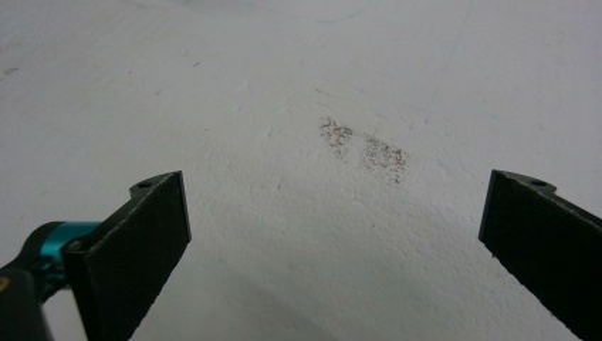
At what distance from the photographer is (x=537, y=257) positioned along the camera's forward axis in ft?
0.241

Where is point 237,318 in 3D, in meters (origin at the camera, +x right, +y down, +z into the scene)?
(-0.025, 0.059, 0.122)

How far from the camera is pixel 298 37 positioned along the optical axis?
21.7 cm

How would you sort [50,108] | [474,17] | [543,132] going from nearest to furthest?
[543,132], [50,108], [474,17]

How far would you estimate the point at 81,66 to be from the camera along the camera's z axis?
0.209 metres

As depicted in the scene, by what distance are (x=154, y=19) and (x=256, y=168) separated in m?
0.164

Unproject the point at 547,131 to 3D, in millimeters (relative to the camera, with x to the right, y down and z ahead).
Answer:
(134, -21, 166)

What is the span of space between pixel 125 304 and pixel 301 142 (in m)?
0.117

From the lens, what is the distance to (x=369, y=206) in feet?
0.480

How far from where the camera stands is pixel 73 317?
0.123 m

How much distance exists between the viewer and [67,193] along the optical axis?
0.155 m

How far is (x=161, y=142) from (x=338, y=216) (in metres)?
0.105

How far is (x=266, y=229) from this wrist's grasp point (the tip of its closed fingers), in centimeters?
4.4

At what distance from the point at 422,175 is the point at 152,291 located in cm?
12.8

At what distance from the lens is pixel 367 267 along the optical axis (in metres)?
0.131

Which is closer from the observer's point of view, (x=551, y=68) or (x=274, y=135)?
(x=274, y=135)

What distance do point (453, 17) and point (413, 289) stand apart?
0.651ft

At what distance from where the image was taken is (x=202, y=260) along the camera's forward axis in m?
0.135

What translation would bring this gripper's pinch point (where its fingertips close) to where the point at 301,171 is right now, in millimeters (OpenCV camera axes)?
(-8, -6, 45)

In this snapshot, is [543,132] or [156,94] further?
[156,94]

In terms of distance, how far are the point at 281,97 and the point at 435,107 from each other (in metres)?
0.090

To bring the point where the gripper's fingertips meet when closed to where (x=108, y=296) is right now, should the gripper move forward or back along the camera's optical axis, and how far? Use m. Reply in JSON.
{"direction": "back", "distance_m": 0.052}

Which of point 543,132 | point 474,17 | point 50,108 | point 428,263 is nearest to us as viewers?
point 428,263

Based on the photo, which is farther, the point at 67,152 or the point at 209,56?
the point at 209,56

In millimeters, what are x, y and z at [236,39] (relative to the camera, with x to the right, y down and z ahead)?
(-46, -93, 218)

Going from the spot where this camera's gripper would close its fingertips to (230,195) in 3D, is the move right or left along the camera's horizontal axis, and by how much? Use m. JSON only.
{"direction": "left", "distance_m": 0.043}

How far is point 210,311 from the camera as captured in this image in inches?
4.89
